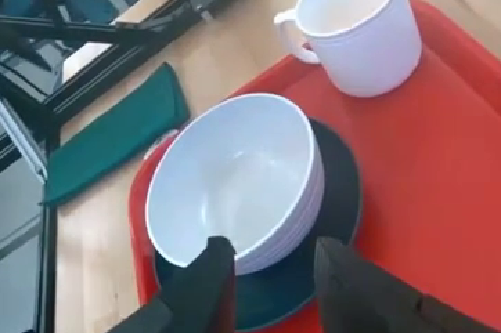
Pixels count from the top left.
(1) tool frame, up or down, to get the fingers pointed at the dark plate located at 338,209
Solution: down
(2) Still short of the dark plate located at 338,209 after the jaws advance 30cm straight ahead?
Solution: no
